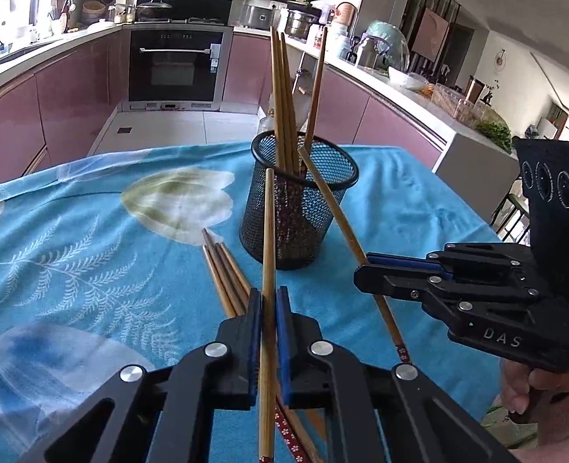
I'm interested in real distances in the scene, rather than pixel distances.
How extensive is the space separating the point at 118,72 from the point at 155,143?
0.801m

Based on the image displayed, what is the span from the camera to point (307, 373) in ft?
0.245

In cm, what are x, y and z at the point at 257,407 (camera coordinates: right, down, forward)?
(-1.6, 11.8, 15.6)

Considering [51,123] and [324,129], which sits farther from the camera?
[324,129]

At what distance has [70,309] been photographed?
0.159 metres

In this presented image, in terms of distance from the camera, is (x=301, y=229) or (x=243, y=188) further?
(x=243, y=188)

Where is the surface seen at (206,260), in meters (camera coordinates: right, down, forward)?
(-0.068, 0.026, 0.234)

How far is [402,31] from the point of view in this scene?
2.601m

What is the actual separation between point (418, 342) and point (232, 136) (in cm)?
199.1

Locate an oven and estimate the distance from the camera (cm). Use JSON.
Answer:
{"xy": [179, 67], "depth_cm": 184.2}

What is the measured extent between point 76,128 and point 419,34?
12.761 feet

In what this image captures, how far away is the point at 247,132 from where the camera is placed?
2.062m

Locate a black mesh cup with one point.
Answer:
(302, 210)

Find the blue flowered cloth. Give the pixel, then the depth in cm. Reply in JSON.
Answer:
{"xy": [62, 259], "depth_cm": 18.5}

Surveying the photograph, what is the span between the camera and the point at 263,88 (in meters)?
2.196

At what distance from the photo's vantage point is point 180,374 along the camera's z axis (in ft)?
0.216

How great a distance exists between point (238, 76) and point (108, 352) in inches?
93.95

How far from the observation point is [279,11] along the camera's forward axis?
191.3 cm

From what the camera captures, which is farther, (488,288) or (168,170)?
(168,170)

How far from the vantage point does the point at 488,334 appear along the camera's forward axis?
91 millimetres
